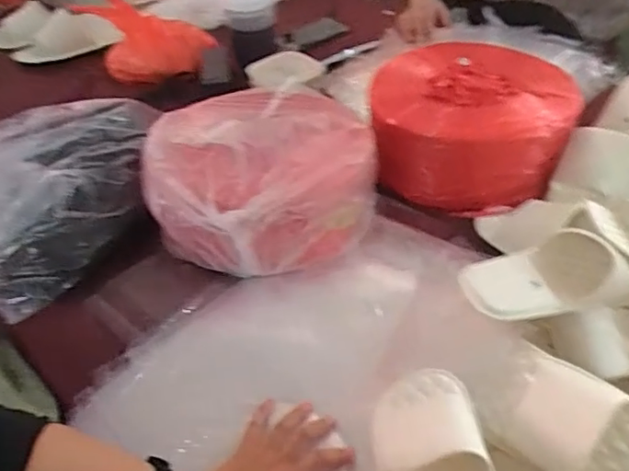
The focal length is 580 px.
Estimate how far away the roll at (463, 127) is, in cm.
83.6
